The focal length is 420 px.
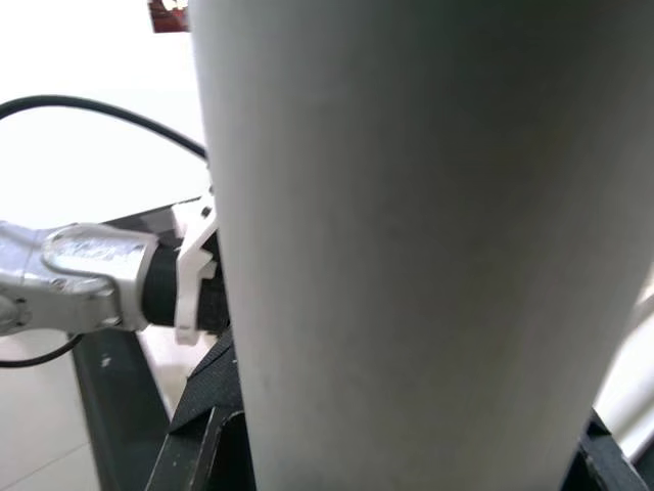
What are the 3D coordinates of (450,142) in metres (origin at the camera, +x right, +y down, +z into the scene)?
(0.012, -0.010, 0.041)

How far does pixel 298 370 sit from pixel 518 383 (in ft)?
0.092

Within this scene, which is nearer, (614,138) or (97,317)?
(614,138)

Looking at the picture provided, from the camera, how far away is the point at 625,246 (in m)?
0.047

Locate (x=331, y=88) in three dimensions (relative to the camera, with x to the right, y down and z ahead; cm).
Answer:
(0.0, -1.5, 4.1)

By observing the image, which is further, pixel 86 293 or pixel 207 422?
pixel 86 293

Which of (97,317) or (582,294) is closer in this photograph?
(582,294)

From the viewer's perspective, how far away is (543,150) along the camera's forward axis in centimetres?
4.1

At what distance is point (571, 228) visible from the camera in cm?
4.4

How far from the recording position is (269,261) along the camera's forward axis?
5.2 centimetres

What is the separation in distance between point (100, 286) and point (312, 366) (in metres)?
0.207

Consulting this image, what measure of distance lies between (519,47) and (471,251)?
0.020 m

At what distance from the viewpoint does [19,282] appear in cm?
22.0

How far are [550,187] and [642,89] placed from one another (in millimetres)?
12

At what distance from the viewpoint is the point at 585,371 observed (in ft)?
0.178

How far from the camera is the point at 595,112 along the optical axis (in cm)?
4.0

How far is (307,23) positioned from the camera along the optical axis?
40mm

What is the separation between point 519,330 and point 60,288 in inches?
9.45

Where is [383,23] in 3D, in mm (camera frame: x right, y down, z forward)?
(5, -20, 38)

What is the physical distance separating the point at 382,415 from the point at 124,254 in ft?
0.702

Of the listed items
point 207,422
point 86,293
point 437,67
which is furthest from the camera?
point 86,293

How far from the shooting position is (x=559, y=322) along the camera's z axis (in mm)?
48

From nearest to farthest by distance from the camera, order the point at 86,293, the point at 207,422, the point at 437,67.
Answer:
the point at 437,67
the point at 207,422
the point at 86,293
